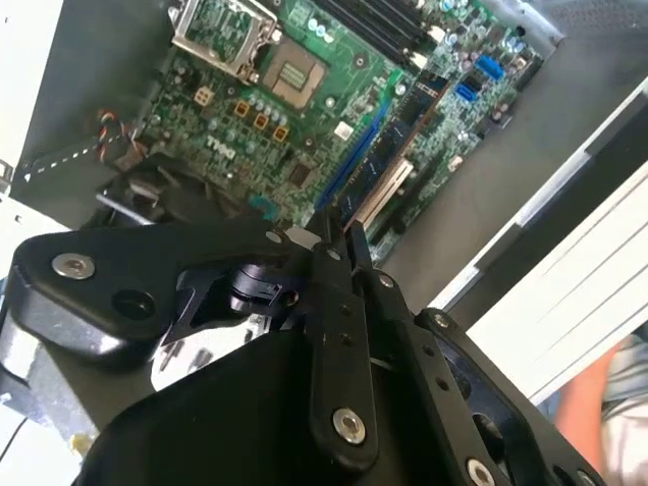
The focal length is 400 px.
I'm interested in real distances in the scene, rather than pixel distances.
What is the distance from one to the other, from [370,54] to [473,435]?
30.2cm

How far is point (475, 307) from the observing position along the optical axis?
228 millimetres

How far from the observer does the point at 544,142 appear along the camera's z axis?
264 mm

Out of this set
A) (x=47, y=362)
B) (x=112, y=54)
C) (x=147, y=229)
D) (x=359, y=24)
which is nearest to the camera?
(x=47, y=362)

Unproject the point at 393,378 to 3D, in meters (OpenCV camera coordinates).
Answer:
(0.015, 0.029, 0.087)

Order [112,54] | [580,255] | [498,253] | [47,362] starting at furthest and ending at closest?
[580,255]
[112,54]
[498,253]
[47,362]

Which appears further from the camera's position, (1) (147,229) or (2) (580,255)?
(2) (580,255)

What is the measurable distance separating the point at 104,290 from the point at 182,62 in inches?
11.84

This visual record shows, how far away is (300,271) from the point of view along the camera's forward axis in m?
0.12

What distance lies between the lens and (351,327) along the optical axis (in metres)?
0.09

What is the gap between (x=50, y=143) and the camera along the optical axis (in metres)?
0.23

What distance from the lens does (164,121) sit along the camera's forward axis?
339mm

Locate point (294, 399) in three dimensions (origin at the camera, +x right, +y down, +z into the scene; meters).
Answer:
(-0.005, 0.028, 0.073)

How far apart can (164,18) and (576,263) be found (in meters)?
0.42

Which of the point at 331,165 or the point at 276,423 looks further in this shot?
the point at 331,165

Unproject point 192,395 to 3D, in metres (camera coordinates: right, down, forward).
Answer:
(-0.021, 0.024, 0.063)

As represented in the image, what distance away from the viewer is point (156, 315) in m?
0.07

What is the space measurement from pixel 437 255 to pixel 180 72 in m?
0.25

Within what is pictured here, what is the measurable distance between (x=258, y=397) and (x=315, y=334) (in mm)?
17

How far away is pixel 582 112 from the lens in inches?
9.67

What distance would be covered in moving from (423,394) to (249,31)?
0.30 meters

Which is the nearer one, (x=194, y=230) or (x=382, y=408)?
(x=382, y=408)

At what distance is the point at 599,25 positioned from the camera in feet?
0.84
